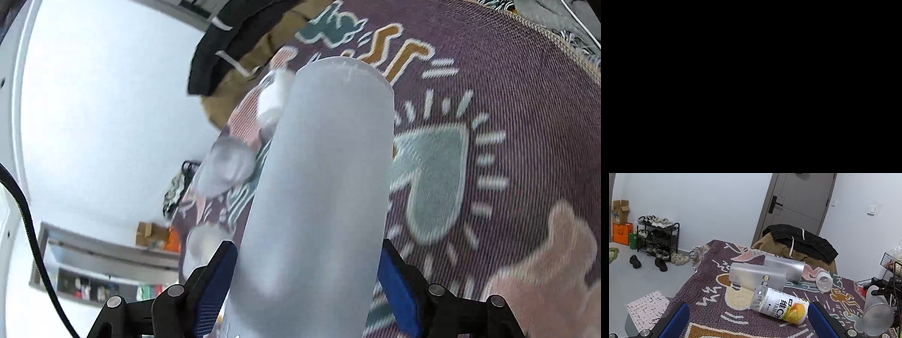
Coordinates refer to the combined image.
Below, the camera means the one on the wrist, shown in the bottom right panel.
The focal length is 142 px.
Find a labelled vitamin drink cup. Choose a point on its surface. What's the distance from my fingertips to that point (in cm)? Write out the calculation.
Where the fingertips would meet: pixel (747, 297), depth: about 13.1 cm
Labelled vitamin drink cup: pixel (780, 305), depth: about 28.8 cm
Forward = object depth - fingertip depth = 28.8 - 13.1 = 15.7 cm
Right of the fingertips: about 6.9 cm
Down from the fingertips: about 6.2 cm
Distance = sqrt(forward^2 + right^2 + down^2) = sqrt(15.7^2 + 6.9^2 + 6.2^2) = 18.2 cm
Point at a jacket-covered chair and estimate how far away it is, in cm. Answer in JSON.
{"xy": [797, 246], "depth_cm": 83.4}
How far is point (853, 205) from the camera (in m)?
1.16
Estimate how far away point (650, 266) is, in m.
1.48
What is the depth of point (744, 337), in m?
0.24
